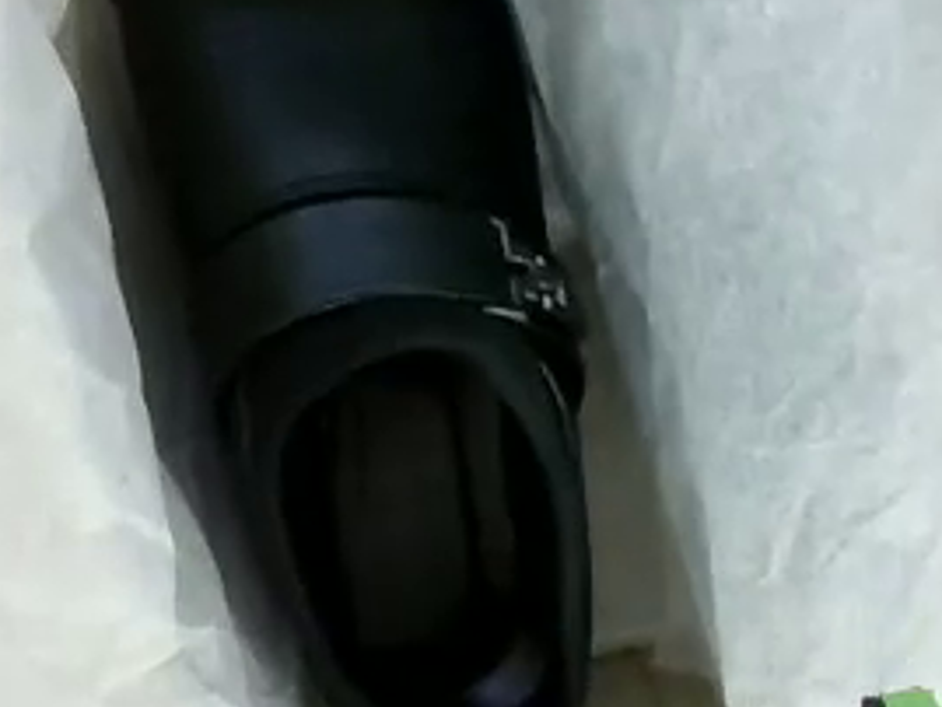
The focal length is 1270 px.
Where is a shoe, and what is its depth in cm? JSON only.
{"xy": [316, 26], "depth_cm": 22.6}
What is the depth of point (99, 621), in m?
0.23
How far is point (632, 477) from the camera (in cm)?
30.6
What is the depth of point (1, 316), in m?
0.21
